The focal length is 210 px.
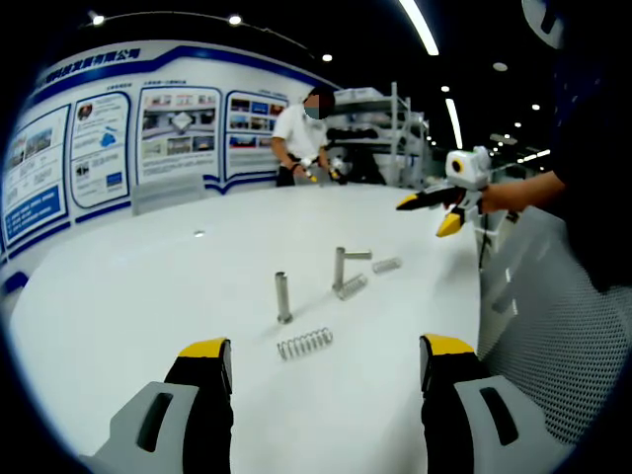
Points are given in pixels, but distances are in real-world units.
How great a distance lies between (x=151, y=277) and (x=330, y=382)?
1.064ft

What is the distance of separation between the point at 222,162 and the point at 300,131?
118.7 cm

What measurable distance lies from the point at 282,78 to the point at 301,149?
1807 mm

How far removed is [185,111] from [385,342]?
2426 mm

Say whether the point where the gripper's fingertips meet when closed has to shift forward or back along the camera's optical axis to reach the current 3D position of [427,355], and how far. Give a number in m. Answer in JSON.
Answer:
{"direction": "back", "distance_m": 0.032}

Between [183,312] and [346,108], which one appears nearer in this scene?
[183,312]

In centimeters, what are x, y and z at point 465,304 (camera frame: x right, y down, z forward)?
(20.4, 8.8, 23.7)

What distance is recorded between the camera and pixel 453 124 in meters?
3.513

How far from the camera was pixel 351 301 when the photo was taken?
0.842 feet

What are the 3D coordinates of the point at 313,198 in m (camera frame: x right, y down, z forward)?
(-0.037, -0.199, 0.948)

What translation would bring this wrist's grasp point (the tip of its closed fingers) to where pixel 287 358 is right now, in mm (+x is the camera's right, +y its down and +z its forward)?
(-34, 49, 55)

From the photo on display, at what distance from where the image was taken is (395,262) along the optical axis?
358mm

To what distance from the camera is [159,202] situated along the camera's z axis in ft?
2.640

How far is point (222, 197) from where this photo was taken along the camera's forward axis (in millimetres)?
970

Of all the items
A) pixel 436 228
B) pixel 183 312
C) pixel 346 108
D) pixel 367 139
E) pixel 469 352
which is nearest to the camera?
pixel 469 352

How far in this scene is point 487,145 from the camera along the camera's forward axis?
3223 millimetres

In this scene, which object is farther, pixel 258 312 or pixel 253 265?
pixel 253 265

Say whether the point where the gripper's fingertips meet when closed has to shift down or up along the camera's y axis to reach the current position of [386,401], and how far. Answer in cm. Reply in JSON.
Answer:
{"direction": "down", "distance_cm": 6.9}

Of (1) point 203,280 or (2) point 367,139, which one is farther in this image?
(2) point 367,139

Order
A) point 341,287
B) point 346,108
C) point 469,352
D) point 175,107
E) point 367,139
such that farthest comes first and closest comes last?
point 346,108 > point 367,139 > point 175,107 > point 341,287 > point 469,352

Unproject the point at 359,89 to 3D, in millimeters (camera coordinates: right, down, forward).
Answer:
(490, -1950, 2126)

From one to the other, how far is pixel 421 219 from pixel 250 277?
1.954ft

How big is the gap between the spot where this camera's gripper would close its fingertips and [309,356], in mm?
77

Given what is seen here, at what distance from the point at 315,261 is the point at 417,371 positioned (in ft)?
0.804

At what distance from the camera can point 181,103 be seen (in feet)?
4.649

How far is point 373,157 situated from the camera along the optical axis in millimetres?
2402

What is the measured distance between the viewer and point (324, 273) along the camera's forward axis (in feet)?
1.059
